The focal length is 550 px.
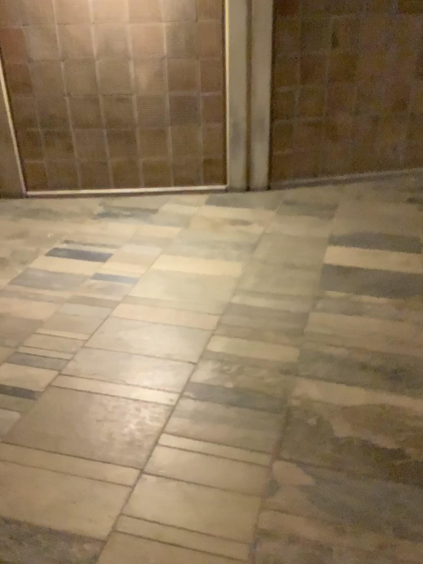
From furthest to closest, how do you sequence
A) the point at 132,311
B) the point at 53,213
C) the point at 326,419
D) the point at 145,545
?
the point at 53,213 > the point at 132,311 > the point at 326,419 > the point at 145,545

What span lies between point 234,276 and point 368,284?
2.61 feet

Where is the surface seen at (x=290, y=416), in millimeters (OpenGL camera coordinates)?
(323, -553, -2267)

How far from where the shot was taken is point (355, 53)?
4.35 meters

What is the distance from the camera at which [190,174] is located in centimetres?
465

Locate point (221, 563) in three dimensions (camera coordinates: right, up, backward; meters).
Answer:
(0.03, -0.86, -1.70)

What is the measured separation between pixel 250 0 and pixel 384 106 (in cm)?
144

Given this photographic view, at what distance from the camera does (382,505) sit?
186cm

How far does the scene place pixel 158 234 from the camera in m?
3.95

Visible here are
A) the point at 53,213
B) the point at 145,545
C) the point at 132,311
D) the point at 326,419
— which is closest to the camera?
the point at 145,545

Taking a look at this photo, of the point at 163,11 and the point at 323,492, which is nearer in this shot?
the point at 323,492

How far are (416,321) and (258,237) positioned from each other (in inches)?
53.7

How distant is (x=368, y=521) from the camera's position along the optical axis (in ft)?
5.93

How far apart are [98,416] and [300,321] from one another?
116 cm

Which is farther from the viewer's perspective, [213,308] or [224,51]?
[224,51]

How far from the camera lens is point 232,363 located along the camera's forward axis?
2592 millimetres

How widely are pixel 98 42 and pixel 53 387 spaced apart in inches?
110

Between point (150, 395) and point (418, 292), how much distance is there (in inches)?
65.1

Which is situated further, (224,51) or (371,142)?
(371,142)

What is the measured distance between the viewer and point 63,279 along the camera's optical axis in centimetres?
338

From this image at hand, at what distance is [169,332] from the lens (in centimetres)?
284

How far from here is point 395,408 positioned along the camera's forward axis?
228 centimetres

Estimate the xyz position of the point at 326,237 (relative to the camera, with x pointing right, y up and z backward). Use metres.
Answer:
(0.81, 0.31, -3.84)
